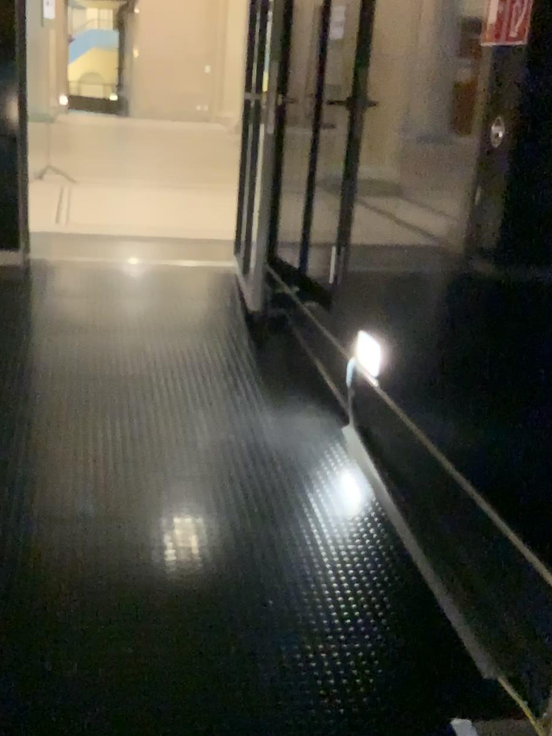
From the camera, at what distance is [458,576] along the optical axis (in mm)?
2783

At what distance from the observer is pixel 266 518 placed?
3.09 metres

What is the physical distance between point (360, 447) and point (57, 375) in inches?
53.6

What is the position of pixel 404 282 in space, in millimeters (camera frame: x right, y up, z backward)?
(475, 316, -3594)

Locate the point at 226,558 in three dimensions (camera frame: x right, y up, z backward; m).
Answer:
(-0.15, -0.57, -2.84)

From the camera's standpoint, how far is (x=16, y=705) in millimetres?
2150

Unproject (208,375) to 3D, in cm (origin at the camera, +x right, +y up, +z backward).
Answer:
(-30, -3, -431)

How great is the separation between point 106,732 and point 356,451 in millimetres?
1750

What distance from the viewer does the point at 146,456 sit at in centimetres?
344

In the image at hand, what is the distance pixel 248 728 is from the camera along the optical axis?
2.15m

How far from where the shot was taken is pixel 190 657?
238 centimetres

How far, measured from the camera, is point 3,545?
2.79 meters

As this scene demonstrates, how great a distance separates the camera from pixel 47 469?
10.7 feet

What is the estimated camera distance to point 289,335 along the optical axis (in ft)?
16.1
